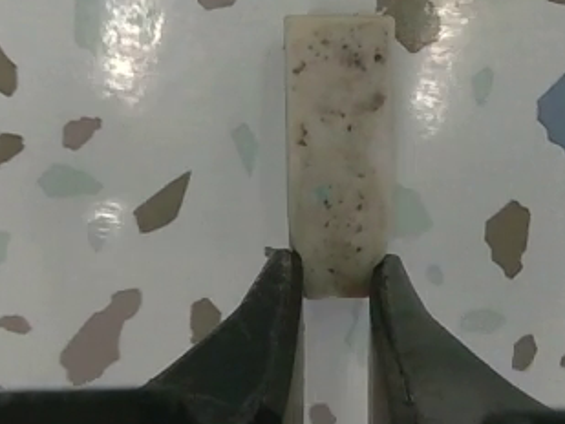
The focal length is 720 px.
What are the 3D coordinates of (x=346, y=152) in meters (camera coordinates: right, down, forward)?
(0.012, -0.011, 0.132)

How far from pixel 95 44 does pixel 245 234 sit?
0.054 metres

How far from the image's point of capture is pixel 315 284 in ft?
0.439

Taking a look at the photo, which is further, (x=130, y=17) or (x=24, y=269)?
(x=24, y=269)

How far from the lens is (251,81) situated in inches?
6.24

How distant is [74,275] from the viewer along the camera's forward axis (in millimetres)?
177

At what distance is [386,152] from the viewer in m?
0.131

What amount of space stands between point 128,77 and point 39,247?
4.7 cm

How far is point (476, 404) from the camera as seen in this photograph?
7.4 centimetres

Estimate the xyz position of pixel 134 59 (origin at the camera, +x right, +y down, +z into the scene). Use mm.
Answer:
(-32, -33, 159)

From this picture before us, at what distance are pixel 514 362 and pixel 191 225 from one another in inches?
3.43

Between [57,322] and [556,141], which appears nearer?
[556,141]

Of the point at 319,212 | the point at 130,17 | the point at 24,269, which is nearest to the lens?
the point at 319,212

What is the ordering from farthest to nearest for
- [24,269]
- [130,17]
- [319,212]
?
[24,269], [130,17], [319,212]

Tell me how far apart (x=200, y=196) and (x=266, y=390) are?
0.301 feet

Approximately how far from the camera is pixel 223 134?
163mm

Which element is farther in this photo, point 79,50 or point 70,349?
point 70,349

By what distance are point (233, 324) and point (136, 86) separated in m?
0.075

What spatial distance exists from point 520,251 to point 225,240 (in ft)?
0.229

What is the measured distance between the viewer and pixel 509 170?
0.531 ft

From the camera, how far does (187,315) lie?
17.9 centimetres

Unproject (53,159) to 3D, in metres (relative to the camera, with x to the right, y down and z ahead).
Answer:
(-0.052, -0.012, 0.167)

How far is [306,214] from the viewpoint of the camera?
0.132 m
